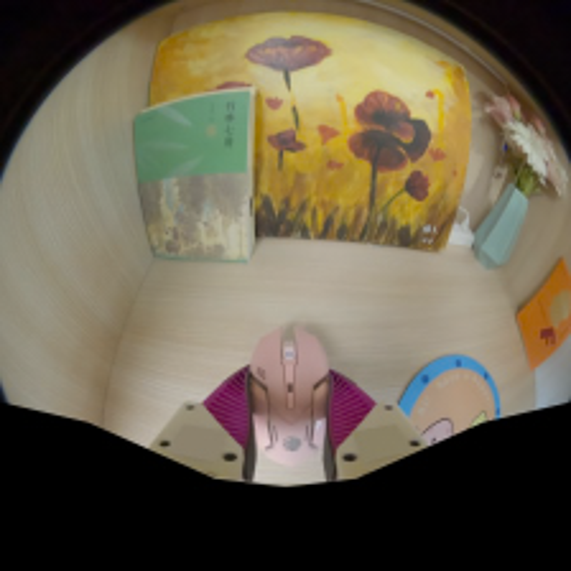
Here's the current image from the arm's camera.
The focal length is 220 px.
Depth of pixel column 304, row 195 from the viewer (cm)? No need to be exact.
29 cm.

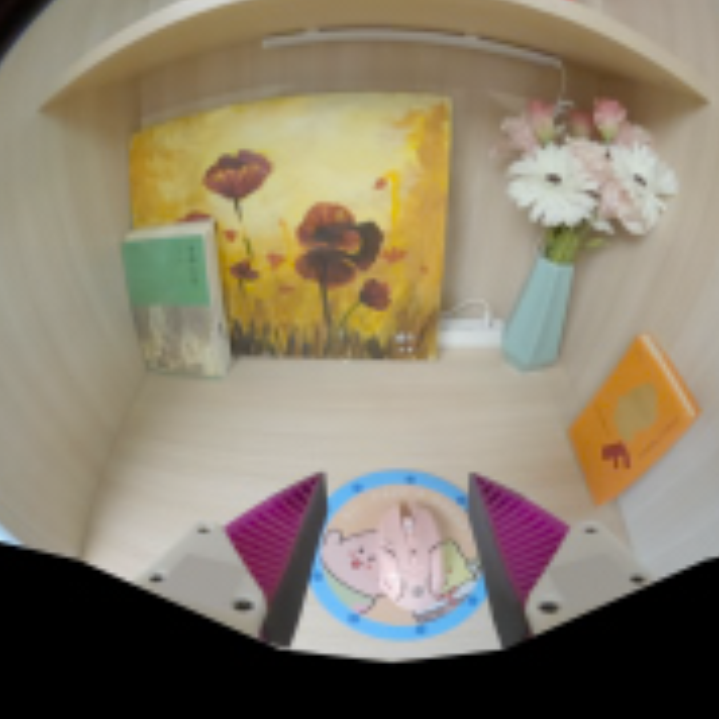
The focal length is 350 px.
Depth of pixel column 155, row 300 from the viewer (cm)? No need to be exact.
49 cm.

